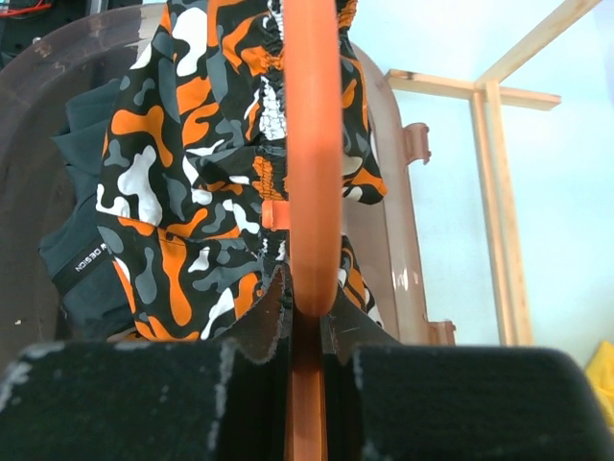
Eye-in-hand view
1. Tell me the distance from the camera to pixel (440, 208).
around 46.5 centimetres
2. How far from the camera would you say pixel (42, 58) is?
around 28.0 centimetres
3. What's the depth of pixel (228, 169) in this frame?
around 21.6 centimetres
4. Compute the depth of pixel (437, 396) in camera coordinates.
around 3.2 centimetres
5. Tell me how far into the scene pixel (371, 54) sits, measured from the camera.
around 49.2 centimetres
